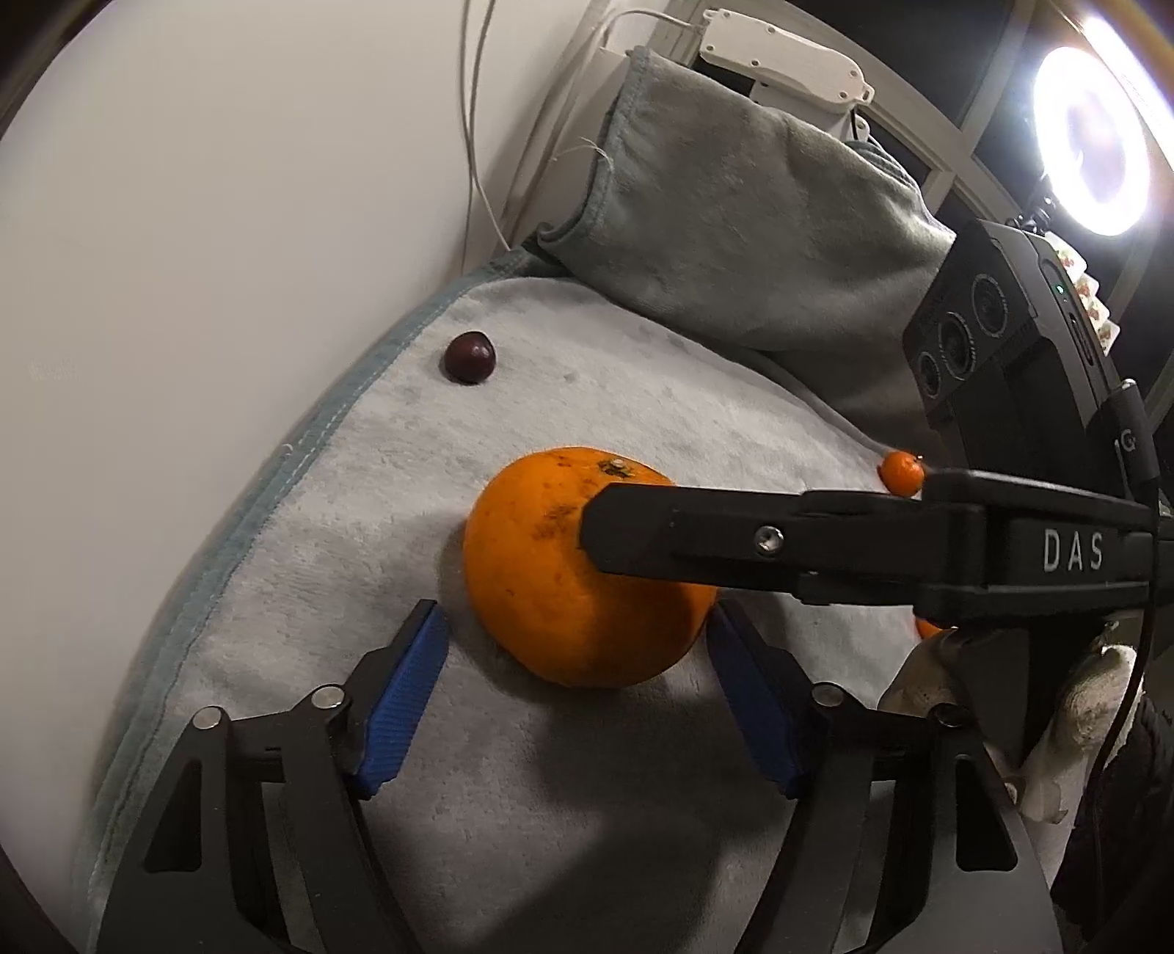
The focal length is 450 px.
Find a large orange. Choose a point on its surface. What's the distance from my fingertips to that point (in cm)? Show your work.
Where the fingertips would meet: pixel (577, 605), depth ~ 13.1 cm
Large orange: pixel (577, 624), depth ~ 9.7 cm
Forward = object depth - fingertip depth = 9.7 - 13.1 = -3.4 cm
Right of the fingertips ~ 0.0 cm
Down from the fingertips ~ -0.5 cm
Distance = sqrt(forward**2 + right**2 + down**2) = sqrt((-3.4)**2 + 0.0**2 + (-0.5)**2) = 3.4 cm
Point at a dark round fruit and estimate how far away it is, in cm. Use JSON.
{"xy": [470, 359], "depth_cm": 18.9}
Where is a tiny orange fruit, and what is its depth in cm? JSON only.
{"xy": [902, 472], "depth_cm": 29.3}
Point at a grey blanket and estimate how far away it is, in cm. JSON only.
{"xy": [544, 816], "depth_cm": 9.2}
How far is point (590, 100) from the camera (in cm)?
21.9
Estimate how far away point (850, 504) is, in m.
0.063
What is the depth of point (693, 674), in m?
0.138
